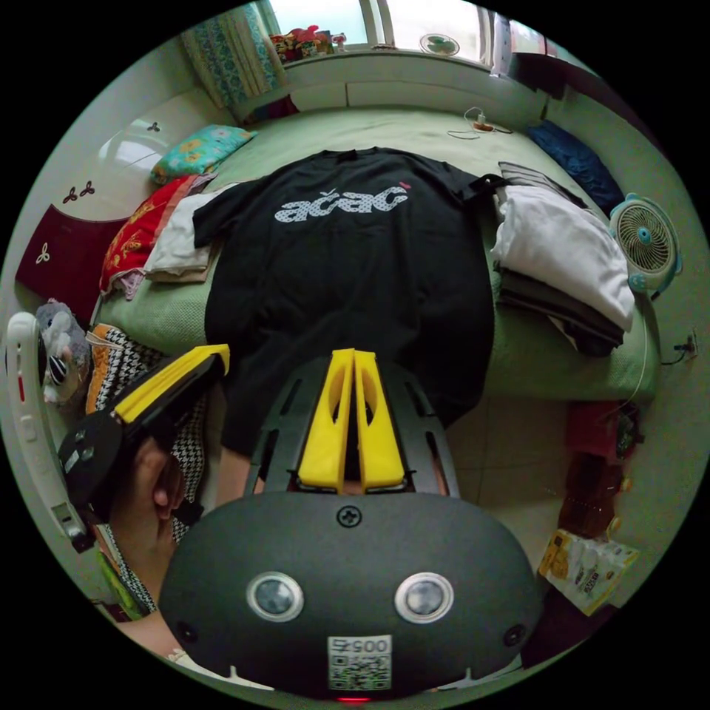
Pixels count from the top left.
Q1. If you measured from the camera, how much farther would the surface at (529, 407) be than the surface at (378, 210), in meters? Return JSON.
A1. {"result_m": 0.291}

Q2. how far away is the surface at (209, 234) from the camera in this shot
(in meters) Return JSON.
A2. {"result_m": 0.350}

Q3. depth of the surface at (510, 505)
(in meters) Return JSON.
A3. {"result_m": 0.536}

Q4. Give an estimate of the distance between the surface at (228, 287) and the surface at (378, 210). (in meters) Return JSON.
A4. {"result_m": 0.327}

